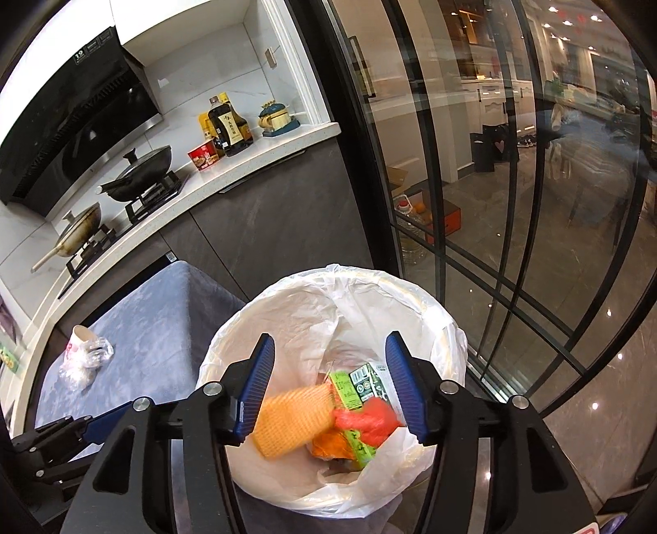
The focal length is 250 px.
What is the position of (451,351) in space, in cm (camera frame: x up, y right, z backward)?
(-6.1, 9.8, -18.3)

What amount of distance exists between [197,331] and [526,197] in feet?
1.875

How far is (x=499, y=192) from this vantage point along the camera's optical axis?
38.3cm

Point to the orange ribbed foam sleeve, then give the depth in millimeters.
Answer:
[294, 424], 276 millimeters

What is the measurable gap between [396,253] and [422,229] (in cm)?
22.8

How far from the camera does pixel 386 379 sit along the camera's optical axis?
0.328 metres

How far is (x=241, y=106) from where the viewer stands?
0.990 meters

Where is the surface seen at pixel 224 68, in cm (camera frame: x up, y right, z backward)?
(100.2, -51.1, -84.4)

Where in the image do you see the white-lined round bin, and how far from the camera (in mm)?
(436, 313), 214 mm

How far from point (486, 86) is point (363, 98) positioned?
385 mm

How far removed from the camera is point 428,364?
8.9 cm

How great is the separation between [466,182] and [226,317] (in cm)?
56.3

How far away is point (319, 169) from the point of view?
0.770 metres

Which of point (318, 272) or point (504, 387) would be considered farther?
point (504, 387)

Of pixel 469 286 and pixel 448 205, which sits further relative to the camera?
pixel 469 286

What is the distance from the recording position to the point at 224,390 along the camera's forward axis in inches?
2.92

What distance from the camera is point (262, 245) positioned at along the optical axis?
824 millimetres

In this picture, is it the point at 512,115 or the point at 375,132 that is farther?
the point at 375,132

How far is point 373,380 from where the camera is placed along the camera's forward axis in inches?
12.94
